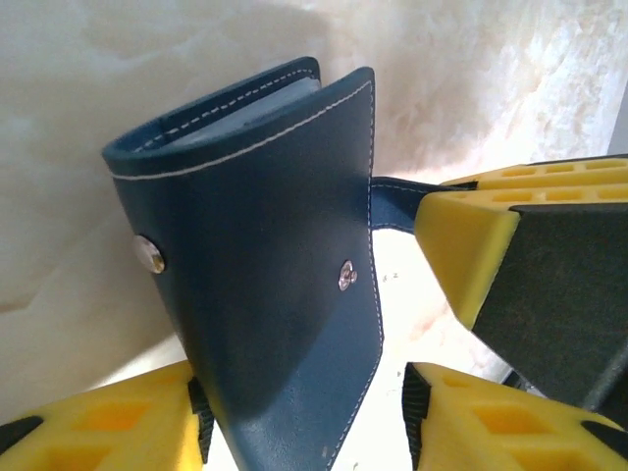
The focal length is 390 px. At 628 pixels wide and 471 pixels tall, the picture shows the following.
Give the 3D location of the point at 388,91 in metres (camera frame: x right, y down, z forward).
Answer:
(0.029, -0.053, 0.138)

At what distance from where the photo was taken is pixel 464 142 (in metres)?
0.19

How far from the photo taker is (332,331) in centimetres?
10.5

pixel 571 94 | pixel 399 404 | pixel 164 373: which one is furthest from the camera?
pixel 571 94

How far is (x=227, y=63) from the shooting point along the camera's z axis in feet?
0.31

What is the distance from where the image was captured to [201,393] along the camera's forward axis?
0.08 m

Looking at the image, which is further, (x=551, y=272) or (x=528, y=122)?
(x=528, y=122)

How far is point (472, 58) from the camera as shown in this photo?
0.571 ft

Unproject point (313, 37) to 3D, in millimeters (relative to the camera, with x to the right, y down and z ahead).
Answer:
(2, -57, 109)

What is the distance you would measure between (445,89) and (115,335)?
15.6 centimetres

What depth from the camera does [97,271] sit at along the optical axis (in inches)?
3.37

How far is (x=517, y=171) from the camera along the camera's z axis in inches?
5.16

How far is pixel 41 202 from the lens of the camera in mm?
75

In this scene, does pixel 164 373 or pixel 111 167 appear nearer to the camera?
pixel 111 167

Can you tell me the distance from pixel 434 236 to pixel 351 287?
2.9 cm

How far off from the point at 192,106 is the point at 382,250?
105 millimetres

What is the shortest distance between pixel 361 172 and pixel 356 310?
0.04 m

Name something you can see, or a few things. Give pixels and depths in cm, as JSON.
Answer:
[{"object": "snap stud", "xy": [345, 277], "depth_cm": 10.7}]
